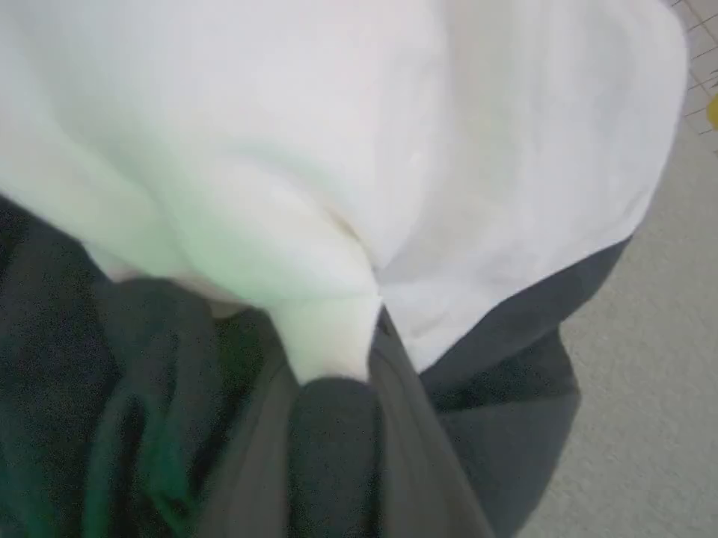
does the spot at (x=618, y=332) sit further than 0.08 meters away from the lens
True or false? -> true
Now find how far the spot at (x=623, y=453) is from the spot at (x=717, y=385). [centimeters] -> 8.7 centimeters
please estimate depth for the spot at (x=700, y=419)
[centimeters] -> 19.8 centimeters
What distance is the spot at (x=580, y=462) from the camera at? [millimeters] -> 160 millimeters
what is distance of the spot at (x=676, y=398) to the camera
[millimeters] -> 191 millimeters
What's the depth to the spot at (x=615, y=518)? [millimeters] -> 165 millimeters
